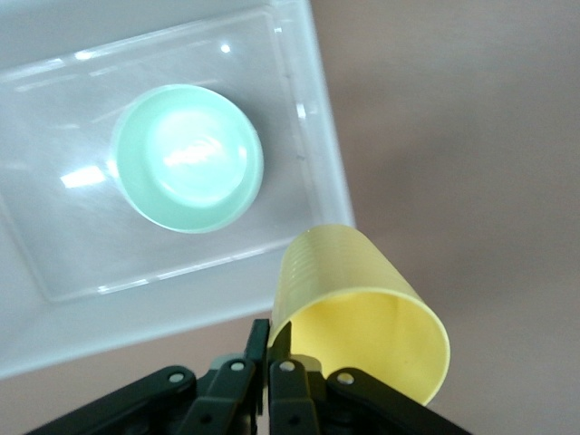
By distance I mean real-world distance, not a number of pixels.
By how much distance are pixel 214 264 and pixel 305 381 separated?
0.265m

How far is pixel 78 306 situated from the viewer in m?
0.349

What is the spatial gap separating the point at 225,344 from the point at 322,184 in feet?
0.681

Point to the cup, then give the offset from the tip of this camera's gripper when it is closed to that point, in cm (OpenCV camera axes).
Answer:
(357, 309), offset (5.0, -0.8, 5.1)

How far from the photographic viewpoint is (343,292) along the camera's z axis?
13.4cm

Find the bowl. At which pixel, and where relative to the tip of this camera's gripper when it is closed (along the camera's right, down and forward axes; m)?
(188, 158), offset (-0.088, -0.122, 0.166)

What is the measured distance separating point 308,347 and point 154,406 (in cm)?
11.0

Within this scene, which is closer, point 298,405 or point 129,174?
point 298,405

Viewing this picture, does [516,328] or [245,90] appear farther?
[516,328]

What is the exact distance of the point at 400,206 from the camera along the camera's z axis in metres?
0.358

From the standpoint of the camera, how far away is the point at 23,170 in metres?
0.322

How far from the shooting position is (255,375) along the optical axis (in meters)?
0.117

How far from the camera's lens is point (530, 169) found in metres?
0.357

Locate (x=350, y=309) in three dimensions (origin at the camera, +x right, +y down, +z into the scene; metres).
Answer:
(0.036, 0.055, 0.219)

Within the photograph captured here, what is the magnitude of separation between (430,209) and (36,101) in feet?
1.256

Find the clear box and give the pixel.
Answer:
(316,154)

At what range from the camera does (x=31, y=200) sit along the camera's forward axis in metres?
0.330

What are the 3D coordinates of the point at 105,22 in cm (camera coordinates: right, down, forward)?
(-14.1, -15.0, 26.3)

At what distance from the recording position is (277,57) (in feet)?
1.025
